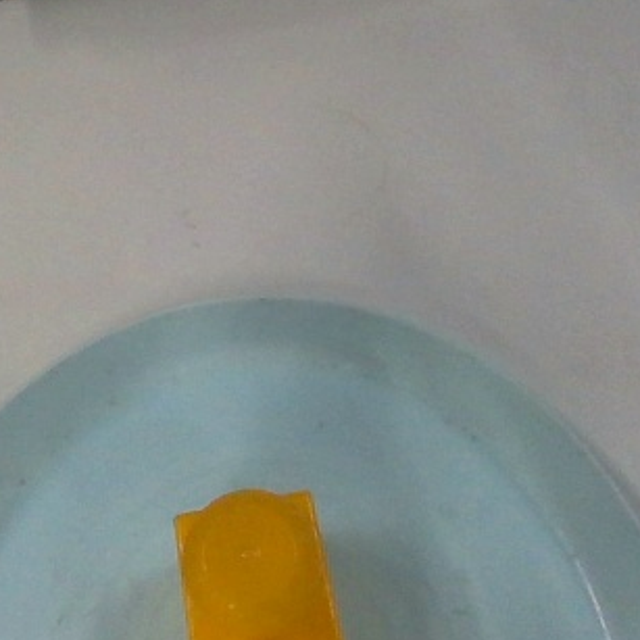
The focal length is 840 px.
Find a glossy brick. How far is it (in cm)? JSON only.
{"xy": [263, 582], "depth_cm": 15.2}
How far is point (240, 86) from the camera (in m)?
0.317
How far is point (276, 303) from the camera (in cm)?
23.6
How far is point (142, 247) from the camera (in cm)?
27.4
